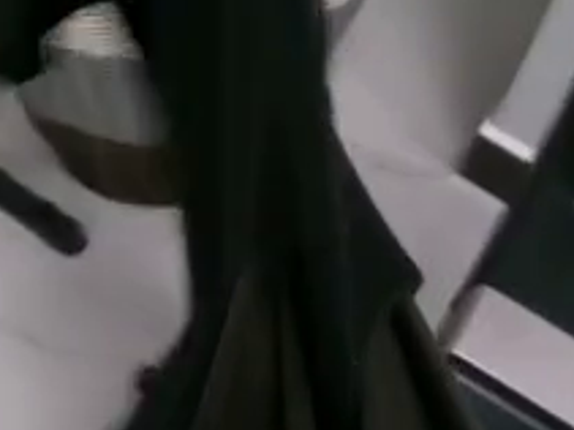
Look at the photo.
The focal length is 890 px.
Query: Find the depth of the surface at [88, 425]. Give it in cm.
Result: The camera is 97.6 centimeters from the surface at [88, 425].
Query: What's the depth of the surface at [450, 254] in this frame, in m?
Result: I'd estimate 1.141 meters.
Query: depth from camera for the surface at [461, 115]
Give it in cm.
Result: Roughly 125.0 centimeters from the viewpoint.
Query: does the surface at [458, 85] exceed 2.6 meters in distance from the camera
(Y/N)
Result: N
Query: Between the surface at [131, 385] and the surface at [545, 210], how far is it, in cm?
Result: roughly 58.7 centimeters
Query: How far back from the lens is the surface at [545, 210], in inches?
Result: About 22.5 inches.
